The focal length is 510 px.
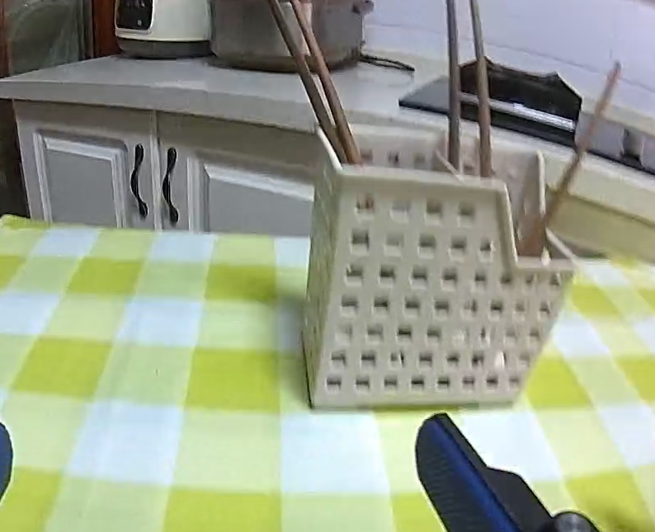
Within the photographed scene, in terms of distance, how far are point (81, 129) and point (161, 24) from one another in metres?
0.304

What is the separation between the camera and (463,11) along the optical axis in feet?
3.354

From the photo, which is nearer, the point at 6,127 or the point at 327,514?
the point at 327,514

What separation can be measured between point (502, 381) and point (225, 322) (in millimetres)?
194

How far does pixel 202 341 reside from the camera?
334 millimetres

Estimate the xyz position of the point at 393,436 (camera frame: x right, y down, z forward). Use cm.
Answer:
(4.1, 9.7, 28.2)

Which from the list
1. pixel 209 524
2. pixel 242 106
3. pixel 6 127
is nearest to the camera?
pixel 209 524

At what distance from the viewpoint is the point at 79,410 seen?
0.261 m

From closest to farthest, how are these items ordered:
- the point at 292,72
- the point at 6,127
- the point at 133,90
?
the point at 133,90 → the point at 292,72 → the point at 6,127

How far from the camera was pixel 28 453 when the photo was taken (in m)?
0.226

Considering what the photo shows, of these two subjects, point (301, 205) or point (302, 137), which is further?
point (301, 205)

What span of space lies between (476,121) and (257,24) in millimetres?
418

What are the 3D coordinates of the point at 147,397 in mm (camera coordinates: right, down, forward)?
(-104, 78, 280)

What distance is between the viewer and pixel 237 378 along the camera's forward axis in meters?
0.308

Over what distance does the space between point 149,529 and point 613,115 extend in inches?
44.72

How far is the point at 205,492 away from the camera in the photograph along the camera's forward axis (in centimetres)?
23.0

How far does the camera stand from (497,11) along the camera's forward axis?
0.993 meters

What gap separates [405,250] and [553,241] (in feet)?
0.356

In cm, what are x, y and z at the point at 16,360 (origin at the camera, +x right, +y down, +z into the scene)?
(-20.1, 6.3, 28.5)

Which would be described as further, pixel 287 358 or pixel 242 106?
pixel 242 106

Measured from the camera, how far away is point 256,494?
23.4 centimetres

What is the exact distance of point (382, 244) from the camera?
0.784ft

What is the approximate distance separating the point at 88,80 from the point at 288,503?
78.0 cm
